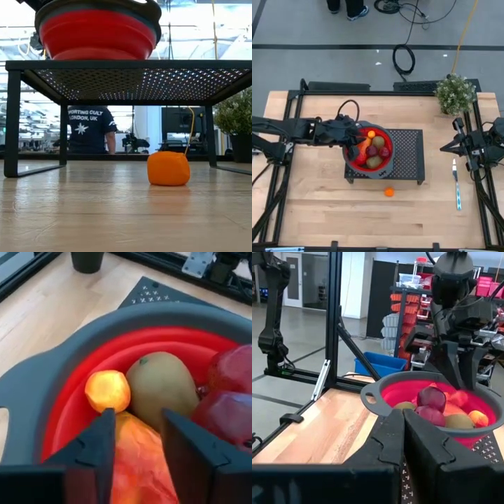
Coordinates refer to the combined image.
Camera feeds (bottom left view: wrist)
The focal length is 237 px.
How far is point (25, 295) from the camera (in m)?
0.469
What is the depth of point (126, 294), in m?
0.507
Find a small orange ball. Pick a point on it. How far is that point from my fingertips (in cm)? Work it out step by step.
Where the fingertips would meet: pixel (137, 416), depth ≈ 11.0 cm
Small orange ball: pixel (107, 390), depth ≈ 14.0 cm
Forward = object depth - fingertip depth = 14.0 - 11.0 = 3.0 cm
Right of the fingertips ≈ -1.5 cm
Down from the fingertips ≈ -1.0 cm
Distance = sqrt(forward^2 + right^2 + down^2) = sqrt(3.0^2 + (-1.5)^2 + (-1.0)^2) = 3.5 cm
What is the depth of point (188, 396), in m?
0.151
